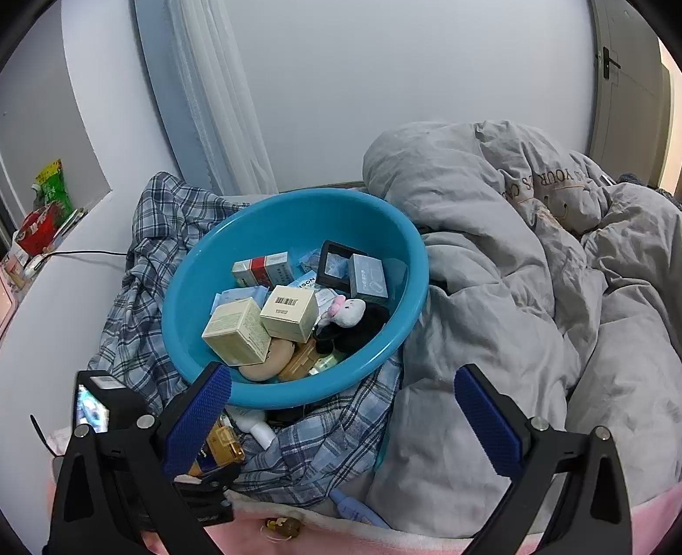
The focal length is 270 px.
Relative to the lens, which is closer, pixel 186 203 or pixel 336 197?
pixel 336 197

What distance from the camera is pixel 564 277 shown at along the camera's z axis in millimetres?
268

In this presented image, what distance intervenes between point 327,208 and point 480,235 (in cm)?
23.9

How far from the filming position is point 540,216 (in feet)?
1.046

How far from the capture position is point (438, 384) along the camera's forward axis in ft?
0.696

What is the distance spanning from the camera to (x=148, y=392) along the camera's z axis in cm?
26.2

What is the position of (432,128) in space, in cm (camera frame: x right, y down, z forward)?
(16.9, -27.6, 42.3)

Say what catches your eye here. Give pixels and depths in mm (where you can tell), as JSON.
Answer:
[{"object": "white bottle", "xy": [253, 425], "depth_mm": 251}, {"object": "blue plastic basin", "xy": [201, 275], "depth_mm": 376}, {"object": "grey duvet", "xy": [537, 301], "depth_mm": 259}, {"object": "wall ledge", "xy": [71, 279]}, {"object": "cable", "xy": [87, 252]}, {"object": "plaid shirt", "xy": [144, 239], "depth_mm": 422}]

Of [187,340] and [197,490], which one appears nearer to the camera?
[197,490]

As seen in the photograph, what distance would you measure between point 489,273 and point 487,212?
9.6 cm

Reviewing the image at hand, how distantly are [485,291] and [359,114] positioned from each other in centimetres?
128.1

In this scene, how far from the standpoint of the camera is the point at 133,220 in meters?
0.451

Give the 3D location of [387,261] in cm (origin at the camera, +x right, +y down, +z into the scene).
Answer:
(6.5, -2.3, 37.4)

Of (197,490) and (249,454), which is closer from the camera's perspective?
(197,490)

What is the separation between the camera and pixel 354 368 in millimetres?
214

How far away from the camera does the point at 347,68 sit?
1007 mm

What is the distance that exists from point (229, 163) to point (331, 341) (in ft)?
2.644

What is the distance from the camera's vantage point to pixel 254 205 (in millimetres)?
434
